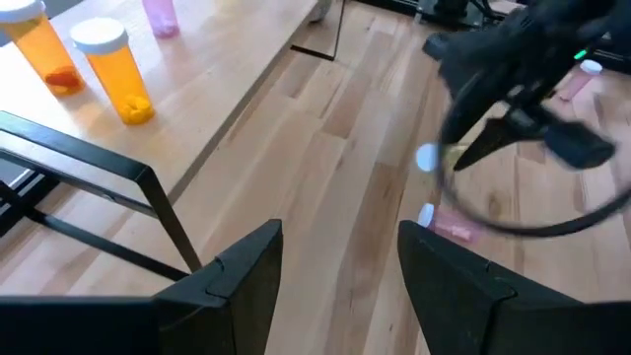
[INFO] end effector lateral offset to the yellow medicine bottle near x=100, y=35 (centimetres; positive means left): 13
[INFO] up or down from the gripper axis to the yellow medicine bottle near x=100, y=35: up
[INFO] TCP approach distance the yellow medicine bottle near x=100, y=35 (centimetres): 9
